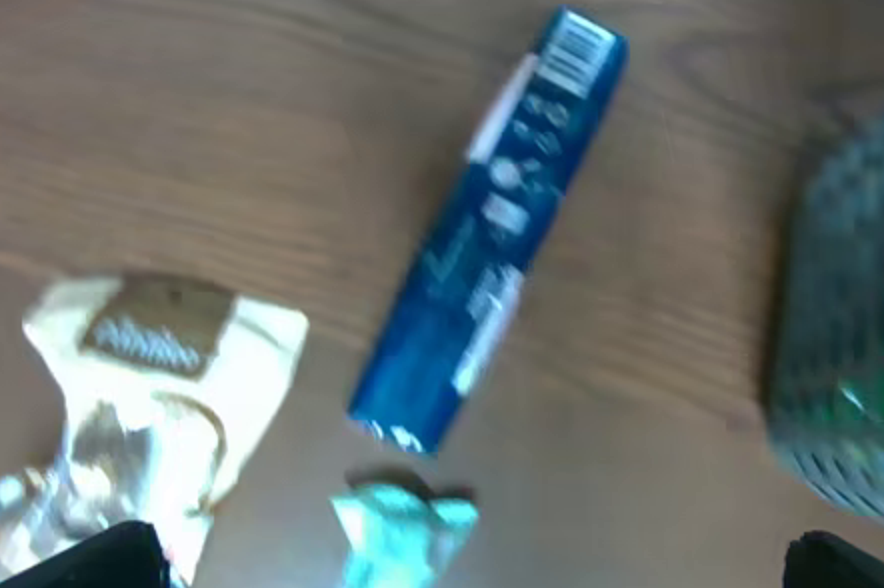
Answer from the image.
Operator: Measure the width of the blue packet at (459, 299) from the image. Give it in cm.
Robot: 5.3 centimetres
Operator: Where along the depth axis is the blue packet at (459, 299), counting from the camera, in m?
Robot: 0.344 metres
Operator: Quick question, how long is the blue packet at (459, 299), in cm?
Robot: 26.3 centimetres
